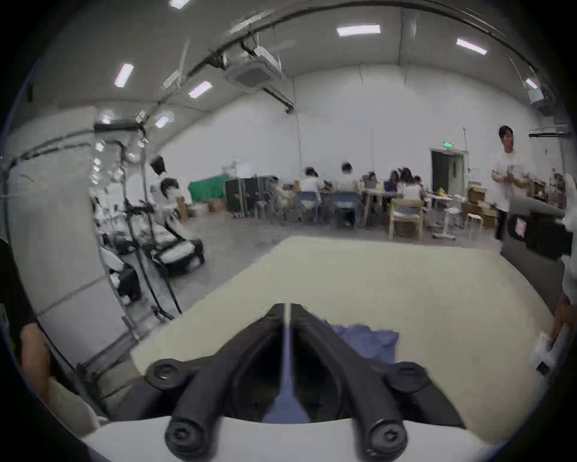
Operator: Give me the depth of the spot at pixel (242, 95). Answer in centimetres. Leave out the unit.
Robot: 615.4
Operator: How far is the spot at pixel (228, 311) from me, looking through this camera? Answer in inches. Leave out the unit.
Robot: 26.4
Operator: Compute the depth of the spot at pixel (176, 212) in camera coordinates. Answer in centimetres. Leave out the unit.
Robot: 191.6
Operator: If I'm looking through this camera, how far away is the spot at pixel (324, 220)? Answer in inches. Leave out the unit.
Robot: 165.2
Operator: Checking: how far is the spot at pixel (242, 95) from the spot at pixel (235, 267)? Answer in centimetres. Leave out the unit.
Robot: 804.4
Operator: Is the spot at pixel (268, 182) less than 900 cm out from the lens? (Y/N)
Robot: Y
